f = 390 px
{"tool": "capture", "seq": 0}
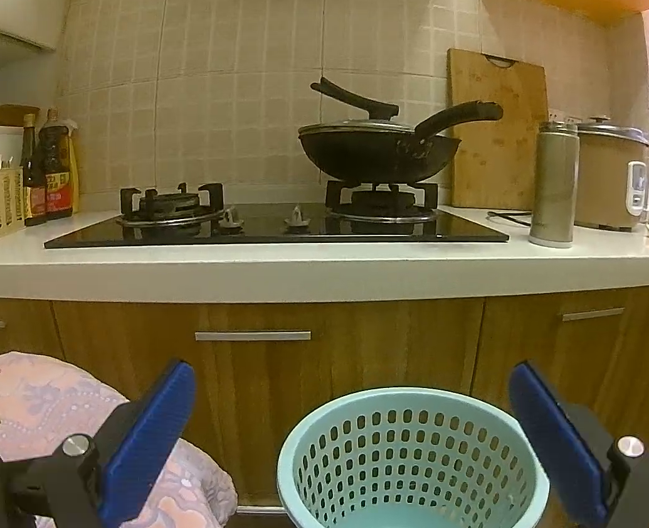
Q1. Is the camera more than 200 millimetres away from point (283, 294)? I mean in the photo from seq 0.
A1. yes

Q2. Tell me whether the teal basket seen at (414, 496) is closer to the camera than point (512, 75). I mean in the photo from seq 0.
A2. yes

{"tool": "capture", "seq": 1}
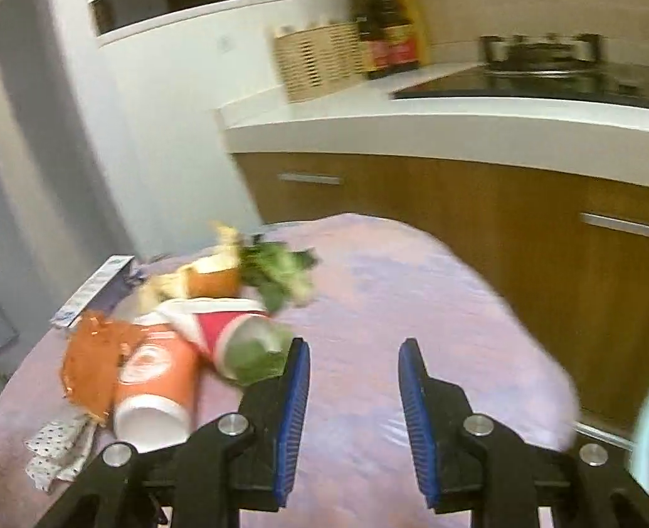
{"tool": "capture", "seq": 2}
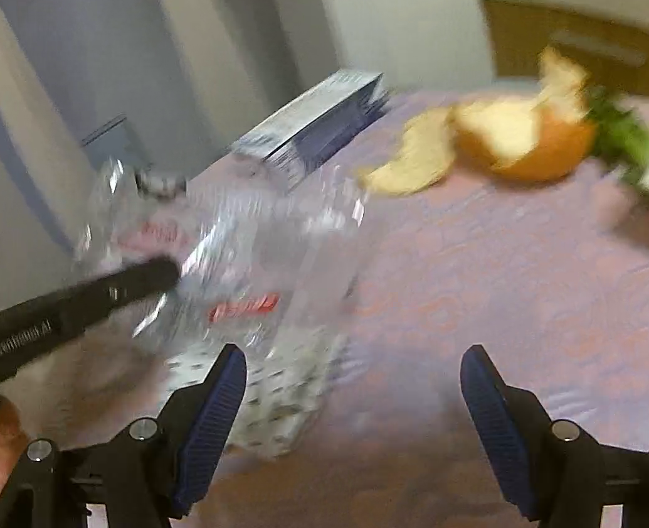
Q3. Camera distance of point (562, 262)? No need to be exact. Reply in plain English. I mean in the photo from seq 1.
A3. 354 millimetres from the camera.

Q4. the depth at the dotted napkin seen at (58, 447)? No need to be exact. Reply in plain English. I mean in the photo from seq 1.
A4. Roughly 223 millimetres.

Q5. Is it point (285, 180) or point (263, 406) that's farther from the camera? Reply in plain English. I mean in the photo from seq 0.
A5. The more distant is point (285, 180).

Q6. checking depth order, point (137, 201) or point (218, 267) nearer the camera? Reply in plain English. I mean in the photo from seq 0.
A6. The closer one is point (218, 267).

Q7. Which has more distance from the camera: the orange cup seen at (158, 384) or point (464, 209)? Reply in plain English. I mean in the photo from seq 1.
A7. Point (464, 209) is farther.

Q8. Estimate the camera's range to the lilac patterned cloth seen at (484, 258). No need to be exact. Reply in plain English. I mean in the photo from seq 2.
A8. It's about 182 millimetres away.

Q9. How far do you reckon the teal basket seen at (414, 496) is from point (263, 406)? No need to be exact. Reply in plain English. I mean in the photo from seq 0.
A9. Straight line: 252 millimetres.

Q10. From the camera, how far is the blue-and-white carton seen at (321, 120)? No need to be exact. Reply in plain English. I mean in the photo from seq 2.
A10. 279 millimetres or so.

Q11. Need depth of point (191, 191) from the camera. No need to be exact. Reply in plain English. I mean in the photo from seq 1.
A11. Somewhere near 686 millimetres.

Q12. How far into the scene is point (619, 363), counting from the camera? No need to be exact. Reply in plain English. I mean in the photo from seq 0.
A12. I'd say 521 millimetres.

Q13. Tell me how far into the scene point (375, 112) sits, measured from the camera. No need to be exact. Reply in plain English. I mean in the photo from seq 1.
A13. Estimated at 436 millimetres.

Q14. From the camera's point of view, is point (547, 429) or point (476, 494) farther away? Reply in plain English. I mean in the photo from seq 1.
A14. That would be point (547, 429).

